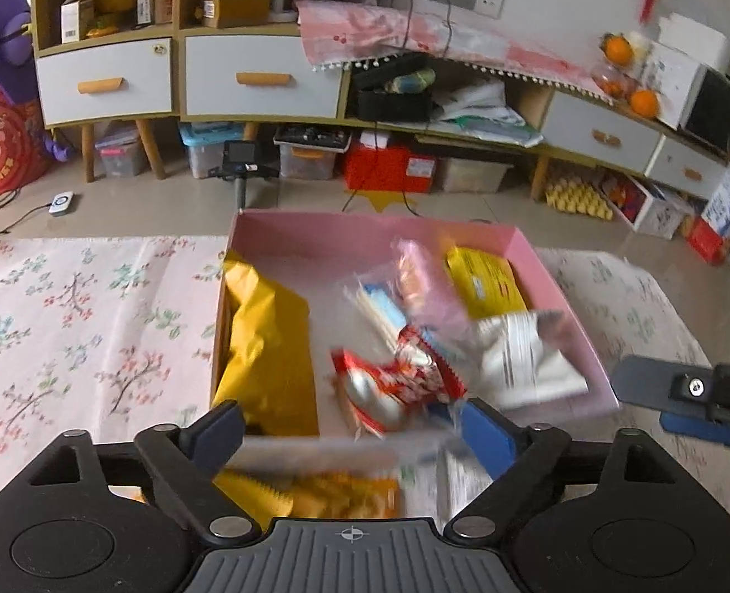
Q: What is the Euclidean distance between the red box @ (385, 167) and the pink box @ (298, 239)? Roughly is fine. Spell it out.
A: thirty inches
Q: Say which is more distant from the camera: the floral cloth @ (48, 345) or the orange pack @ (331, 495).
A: the floral cloth
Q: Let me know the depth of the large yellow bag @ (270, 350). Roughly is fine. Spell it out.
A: eight inches
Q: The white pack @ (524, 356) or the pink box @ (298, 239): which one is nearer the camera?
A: the white pack
